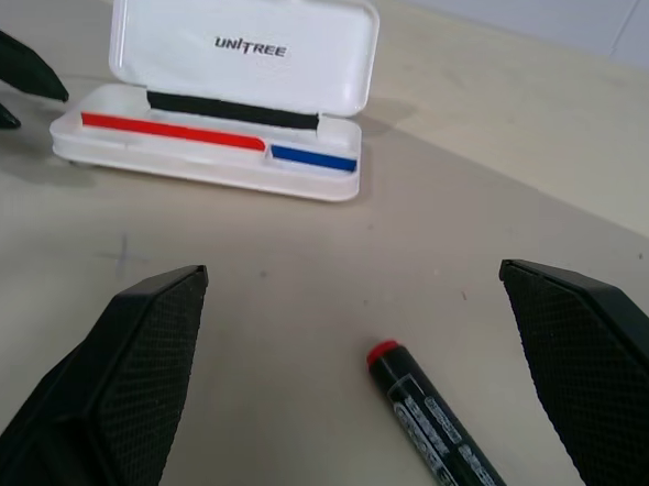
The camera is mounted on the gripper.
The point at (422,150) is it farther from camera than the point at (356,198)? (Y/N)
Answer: Y
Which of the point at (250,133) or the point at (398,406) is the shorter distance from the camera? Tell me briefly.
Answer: It looks like the point at (398,406) is nearer.
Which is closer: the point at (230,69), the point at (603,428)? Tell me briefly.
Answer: The point at (603,428) is closer to the camera.
